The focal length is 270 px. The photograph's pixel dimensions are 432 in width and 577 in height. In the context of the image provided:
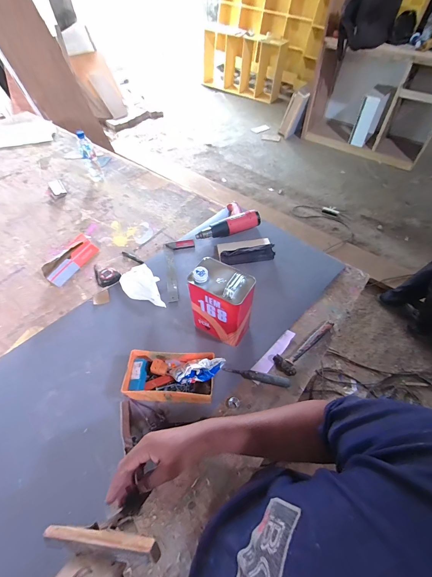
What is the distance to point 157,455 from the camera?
412 millimetres

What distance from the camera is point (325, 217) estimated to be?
260.1cm

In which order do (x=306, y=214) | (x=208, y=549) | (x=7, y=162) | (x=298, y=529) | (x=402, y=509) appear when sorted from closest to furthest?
1. (x=402, y=509)
2. (x=298, y=529)
3. (x=208, y=549)
4. (x=7, y=162)
5. (x=306, y=214)

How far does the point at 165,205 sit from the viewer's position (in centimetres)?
135.6

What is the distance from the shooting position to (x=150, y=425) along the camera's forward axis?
0.707 metres

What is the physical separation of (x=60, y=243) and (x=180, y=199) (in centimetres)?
60.0

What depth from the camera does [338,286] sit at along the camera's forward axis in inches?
40.16

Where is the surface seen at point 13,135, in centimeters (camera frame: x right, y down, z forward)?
(-133.2, -99.9, 186.4)

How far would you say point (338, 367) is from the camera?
1699 millimetres

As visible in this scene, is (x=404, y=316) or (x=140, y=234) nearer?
(x=140, y=234)

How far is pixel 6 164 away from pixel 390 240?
2840mm

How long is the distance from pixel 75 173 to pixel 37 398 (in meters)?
1.308

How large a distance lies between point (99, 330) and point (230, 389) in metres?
0.471

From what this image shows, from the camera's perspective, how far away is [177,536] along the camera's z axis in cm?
58.4

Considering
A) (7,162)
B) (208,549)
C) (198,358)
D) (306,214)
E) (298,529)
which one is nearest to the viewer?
(298,529)

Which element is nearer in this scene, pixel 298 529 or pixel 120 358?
pixel 298 529

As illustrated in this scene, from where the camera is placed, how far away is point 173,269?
1.067m

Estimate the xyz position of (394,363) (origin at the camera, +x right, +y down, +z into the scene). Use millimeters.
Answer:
(1172, 496, 1731)

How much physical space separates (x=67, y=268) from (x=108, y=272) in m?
0.169

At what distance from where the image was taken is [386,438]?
10.09 inches

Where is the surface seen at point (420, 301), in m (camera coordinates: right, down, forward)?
(1.400, 0.092, 1.820)

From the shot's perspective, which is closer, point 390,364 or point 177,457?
point 177,457

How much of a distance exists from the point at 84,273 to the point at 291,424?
94.9 centimetres
